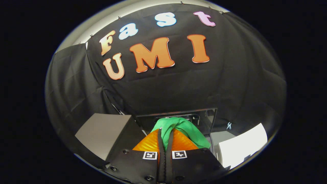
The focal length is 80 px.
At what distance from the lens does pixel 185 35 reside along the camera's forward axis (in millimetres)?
541

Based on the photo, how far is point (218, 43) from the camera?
1.664 ft

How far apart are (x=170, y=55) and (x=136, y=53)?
0.343m

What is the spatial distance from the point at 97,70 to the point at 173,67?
3.442 ft

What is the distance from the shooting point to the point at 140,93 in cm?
94.6

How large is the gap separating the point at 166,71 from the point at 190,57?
0.268m

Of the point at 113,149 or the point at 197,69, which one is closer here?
the point at 113,149

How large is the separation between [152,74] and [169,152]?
2.613 ft

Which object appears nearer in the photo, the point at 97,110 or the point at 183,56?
the point at 183,56

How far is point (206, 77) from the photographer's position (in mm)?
718

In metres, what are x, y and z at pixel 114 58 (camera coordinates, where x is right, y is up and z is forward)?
(-0.576, 0.488, 0.737)

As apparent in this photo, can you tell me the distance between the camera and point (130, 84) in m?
0.903

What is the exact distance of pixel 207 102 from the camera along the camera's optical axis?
86.1cm

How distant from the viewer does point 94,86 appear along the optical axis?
2.776 feet

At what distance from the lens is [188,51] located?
619 millimetres

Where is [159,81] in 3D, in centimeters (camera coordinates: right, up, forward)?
(-6.3, 16.4, 82.4)

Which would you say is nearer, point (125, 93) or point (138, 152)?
point (138, 152)
